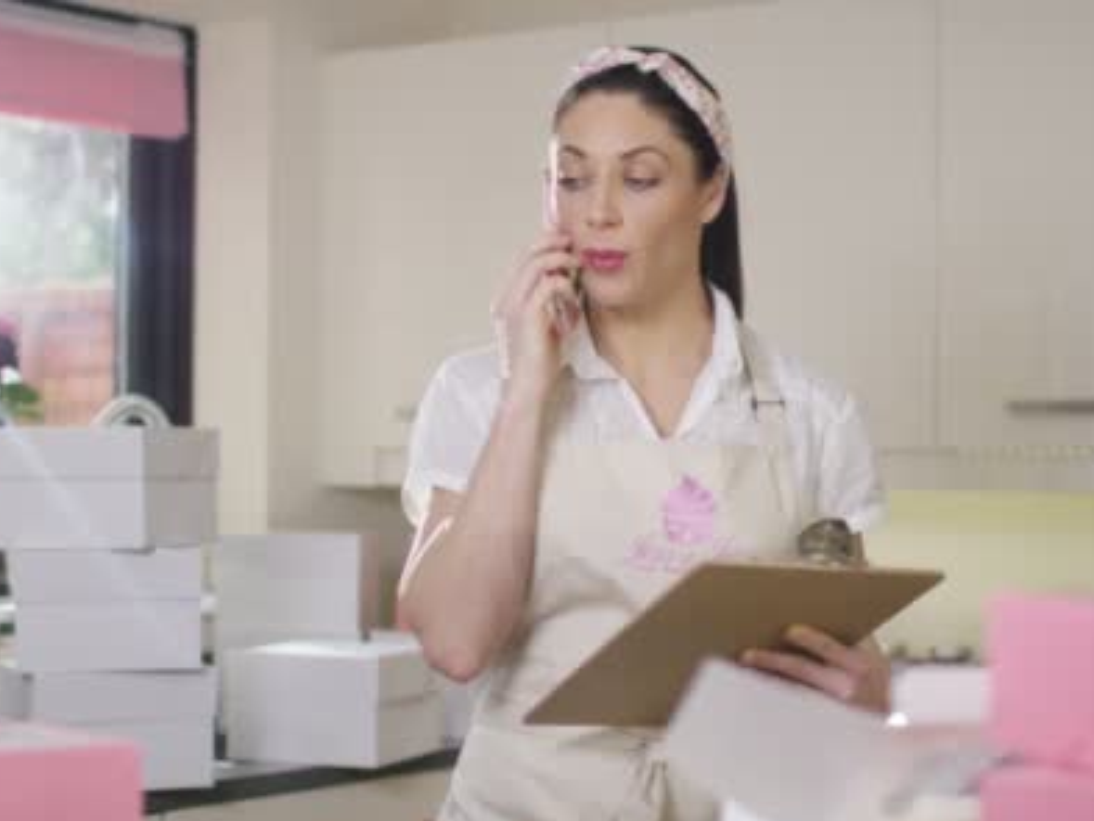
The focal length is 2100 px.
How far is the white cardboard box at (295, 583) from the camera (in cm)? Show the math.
Opposite edges: (212, 590), (377, 590)
Actual size: about 26.9 cm
Size in pixels = 377 - 212 = 165 px
Depth = focal length * actual size / size in pixels = 2100 * 26.9 / 165 = 342.4 cm
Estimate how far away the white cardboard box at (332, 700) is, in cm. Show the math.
Opposite edges: (221, 711), (445, 693)
Actual size: about 33.8 cm
Size in pixels = sqrt((445 - 221)^2 + (711 - 693)^2) = 225 px
Depth = focal length * actual size / size in pixels = 2100 * 33.8 / 225 = 315.5 cm
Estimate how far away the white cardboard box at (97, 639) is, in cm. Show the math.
Opposite edges: (14, 634), (204, 634)
Actual size: about 25.7 cm
Size in pixels = 204 - 14 = 190 px
Depth = focal length * actual size / size in pixels = 2100 * 25.7 / 190 = 284.1 cm
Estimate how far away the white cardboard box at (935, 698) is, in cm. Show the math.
Opposite edges: (891, 694), (991, 694)
Actual size: about 6.0 cm
Size in pixels = 991 - 891 = 100 px
Depth = focal length * actual size / size in pixels = 2100 * 6.0 / 100 = 126.0 cm
